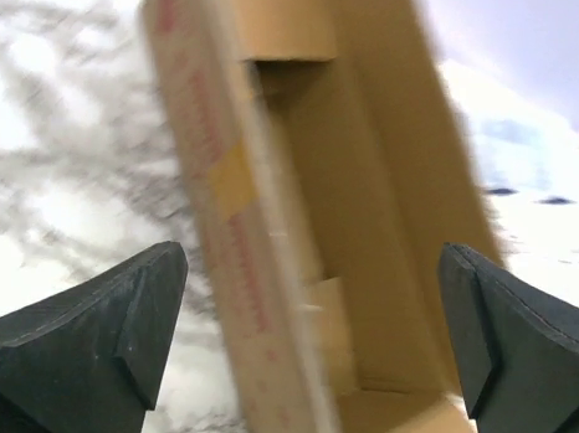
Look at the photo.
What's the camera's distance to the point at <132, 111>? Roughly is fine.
That's 46 cm.
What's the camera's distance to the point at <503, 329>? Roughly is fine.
That's 10 cm.
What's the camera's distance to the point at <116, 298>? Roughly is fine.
That's 11 cm.
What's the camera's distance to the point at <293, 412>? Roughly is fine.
That's 33 cm.
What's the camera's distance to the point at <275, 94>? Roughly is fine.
That's 50 cm.
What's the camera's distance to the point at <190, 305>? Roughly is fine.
That's 45 cm.
